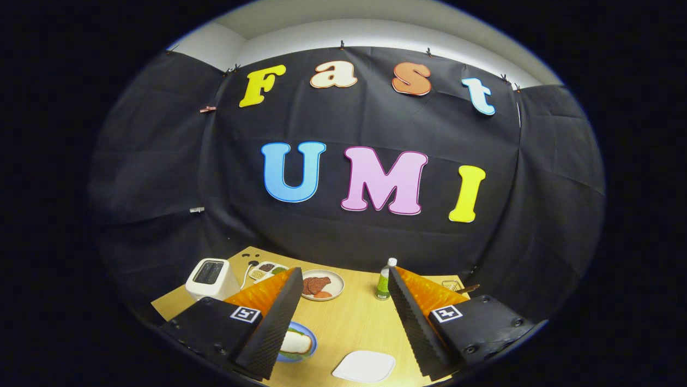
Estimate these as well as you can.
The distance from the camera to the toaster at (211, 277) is 38.9 cm.
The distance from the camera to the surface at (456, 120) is 64.7 cm.
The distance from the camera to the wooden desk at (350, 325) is 41.7 cm.
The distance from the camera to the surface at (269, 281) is 10.8 cm.
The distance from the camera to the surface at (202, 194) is 95.3 cm.
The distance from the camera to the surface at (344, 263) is 83.8 cm.
